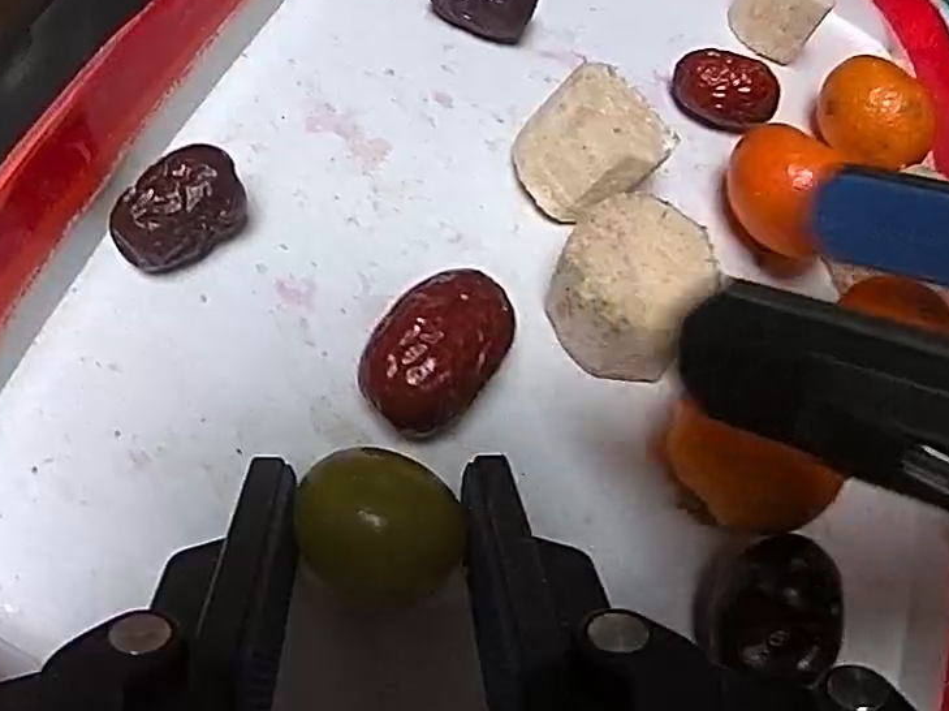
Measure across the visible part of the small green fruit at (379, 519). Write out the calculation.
True size ≈ 2.3 cm
Edge pixels: (379, 448), (379, 606)
Apparent size = 606 - 448 = 158 px
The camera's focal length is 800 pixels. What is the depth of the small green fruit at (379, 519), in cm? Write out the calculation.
Depth = focal length * true size / apparent size = 800 * 2.3 / 158 = 11.6 cm
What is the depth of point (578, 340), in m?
0.15
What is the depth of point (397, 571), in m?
0.11
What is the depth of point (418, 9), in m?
0.20
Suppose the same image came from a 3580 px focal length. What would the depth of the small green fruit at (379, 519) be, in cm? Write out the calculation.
Depth = focal length * true size / apparent size = 3580 * 2.3 / 158 = 52.1 cm
